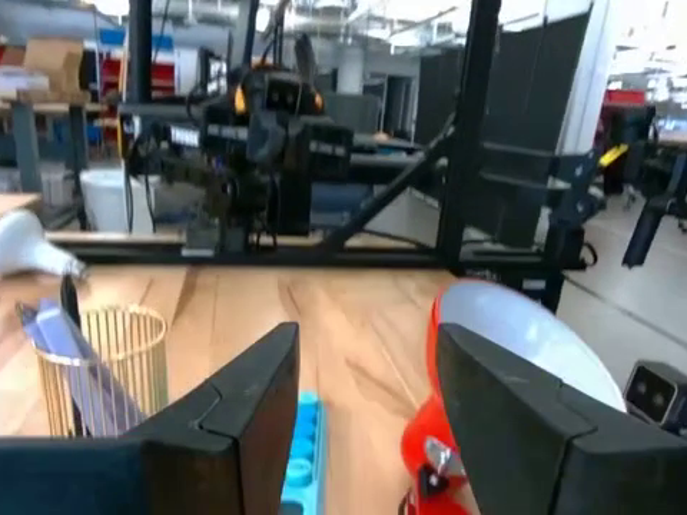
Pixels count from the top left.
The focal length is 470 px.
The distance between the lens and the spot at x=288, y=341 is 92 millimetres.
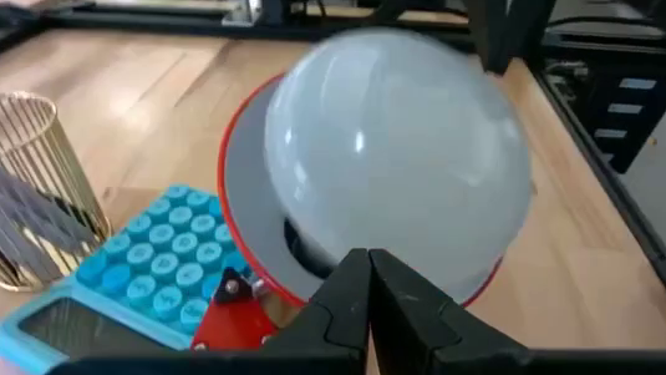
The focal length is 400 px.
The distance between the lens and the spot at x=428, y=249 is 116 millimetres.
